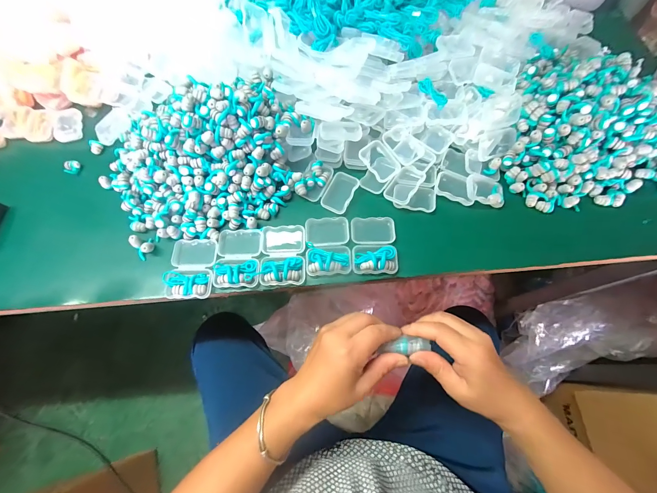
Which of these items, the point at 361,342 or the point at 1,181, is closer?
the point at 361,342

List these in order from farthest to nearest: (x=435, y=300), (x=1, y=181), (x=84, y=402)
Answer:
(x=84, y=402) > (x=435, y=300) > (x=1, y=181)

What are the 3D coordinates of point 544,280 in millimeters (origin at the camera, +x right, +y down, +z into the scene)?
(765, 120, 1027)

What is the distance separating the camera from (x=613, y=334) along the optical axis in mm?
697

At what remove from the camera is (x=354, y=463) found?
0.33m

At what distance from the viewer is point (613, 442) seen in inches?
24.07

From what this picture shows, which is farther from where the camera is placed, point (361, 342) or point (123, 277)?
point (123, 277)

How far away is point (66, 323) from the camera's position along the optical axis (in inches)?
40.69

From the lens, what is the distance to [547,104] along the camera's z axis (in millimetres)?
371

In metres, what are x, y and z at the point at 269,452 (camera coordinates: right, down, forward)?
(-0.055, 0.191, 0.270)

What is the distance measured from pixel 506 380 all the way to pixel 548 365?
61.7 centimetres

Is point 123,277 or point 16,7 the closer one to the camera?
point 123,277

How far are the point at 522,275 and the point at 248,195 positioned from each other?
1036 millimetres

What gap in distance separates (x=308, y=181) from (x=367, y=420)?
1.312 feet

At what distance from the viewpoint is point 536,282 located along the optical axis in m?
1.04

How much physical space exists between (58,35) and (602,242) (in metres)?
0.87

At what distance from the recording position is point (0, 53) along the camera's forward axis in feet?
1.47

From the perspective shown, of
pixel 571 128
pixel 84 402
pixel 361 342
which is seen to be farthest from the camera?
pixel 84 402

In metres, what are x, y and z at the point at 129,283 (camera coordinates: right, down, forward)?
(-0.255, 0.048, 0.373)

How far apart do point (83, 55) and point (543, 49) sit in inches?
28.30

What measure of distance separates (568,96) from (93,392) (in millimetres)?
1530

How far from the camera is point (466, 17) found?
41.6 centimetres

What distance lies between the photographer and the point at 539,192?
0.39 metres
